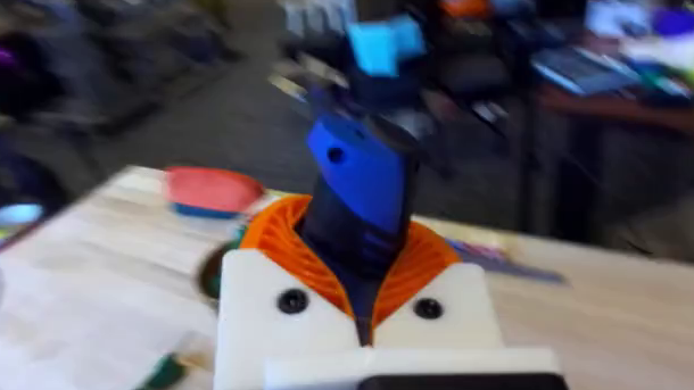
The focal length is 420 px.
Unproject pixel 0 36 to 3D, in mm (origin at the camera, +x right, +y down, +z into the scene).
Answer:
(-2754, -1261, 3376)

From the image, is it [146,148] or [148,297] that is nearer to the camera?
[148,297]

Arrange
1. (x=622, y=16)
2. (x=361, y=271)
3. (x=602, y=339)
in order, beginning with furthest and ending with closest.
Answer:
(x=622, y=16) → (x=602, y=339) → (x=361, y=271)

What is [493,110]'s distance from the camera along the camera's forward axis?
2863 millimetres

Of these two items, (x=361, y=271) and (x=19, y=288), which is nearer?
(x=361, y=271)

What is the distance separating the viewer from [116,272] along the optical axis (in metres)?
0.773

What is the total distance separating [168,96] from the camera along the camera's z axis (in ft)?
13.844

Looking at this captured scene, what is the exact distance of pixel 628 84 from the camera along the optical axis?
1.282 m

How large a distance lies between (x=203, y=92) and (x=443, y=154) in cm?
274.9

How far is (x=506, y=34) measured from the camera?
2890 mm

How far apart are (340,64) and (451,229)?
113.65 inches

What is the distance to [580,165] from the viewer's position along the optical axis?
145.0 centimetres

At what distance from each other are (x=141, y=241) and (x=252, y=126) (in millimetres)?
2699

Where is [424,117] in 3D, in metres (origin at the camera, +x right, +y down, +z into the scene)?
(0.467, -0.464, 2.476)

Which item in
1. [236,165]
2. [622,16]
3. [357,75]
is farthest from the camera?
[236,165]

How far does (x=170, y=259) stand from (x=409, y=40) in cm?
161.6

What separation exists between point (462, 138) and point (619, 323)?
225.7 cm

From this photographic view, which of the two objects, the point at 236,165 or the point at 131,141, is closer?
the point at 236,165

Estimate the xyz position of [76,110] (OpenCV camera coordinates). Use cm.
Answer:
(-234.9, -73.4, 367.7)

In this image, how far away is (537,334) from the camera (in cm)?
55.0

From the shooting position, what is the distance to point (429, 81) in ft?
7.940

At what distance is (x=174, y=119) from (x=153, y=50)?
0.940 m

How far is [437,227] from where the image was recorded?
709 millimetres
